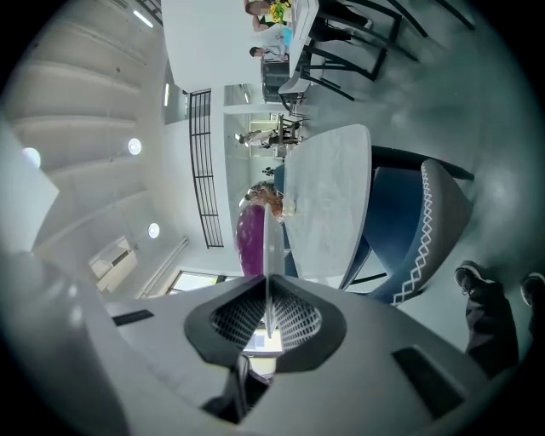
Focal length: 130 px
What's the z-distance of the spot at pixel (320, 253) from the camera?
Around 1.3ft.

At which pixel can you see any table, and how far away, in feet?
(328, 205), 1.1ft

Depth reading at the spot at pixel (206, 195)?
Around 14.5ft.

